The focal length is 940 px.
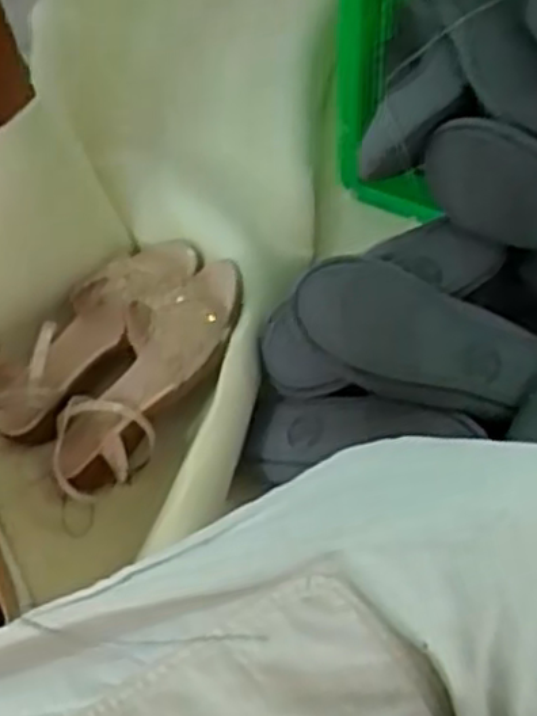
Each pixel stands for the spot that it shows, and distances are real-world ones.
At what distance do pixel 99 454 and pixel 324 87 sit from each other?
1.465 feet

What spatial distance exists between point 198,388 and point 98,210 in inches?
7.45

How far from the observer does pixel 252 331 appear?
83.4 cm

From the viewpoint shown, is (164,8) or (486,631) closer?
(486,631)

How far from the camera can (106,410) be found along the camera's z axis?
83.7cm

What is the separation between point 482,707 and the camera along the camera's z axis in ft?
1.115

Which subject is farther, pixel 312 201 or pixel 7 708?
pixel 312 201

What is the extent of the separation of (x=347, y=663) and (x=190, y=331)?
50.9cm

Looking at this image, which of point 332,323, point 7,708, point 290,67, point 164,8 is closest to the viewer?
point 7,708

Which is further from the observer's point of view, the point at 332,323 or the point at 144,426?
the point at 144,426

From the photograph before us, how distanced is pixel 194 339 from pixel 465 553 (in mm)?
489

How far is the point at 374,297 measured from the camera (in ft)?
2.463

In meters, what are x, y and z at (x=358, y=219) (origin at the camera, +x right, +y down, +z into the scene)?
(0.102, -0.156, 1.069)

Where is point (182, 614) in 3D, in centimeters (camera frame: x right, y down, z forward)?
(-3.2, 9.5, 34.7)

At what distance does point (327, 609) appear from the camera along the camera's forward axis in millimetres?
340

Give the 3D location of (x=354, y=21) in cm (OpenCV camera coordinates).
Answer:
(8.0, -31.1, 88.8)

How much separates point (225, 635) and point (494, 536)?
0.109 m

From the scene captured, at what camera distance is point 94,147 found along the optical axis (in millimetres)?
1068

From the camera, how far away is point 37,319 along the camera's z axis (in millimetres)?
916

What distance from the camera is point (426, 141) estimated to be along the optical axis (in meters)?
0.795

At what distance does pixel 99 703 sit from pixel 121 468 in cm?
49.1

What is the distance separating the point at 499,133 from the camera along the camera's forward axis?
0.770m

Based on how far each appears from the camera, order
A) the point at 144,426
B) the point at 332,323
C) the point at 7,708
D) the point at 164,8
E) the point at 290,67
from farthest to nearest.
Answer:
1. the point at 164,8
2. the point at 290,67
3. the point at 144,426
4. the point at 332,323
5. the point at 7,708
